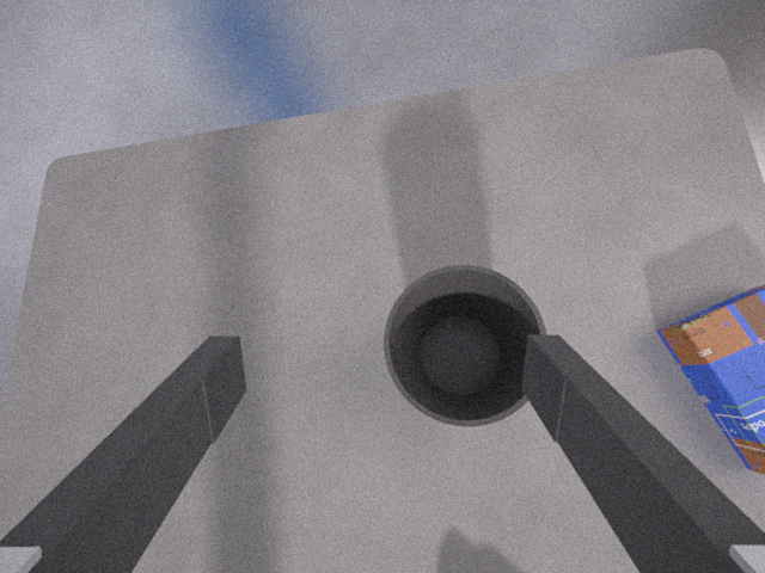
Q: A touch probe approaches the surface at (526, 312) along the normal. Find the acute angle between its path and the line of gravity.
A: 86 degrees
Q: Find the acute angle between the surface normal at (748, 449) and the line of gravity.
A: 90 degrees
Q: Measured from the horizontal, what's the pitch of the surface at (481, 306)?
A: 86 degrees
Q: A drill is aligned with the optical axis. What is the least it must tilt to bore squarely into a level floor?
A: 17 degrees
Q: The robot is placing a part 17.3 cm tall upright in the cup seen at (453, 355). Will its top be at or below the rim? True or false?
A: False
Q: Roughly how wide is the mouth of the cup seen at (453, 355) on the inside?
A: 7.4 cm
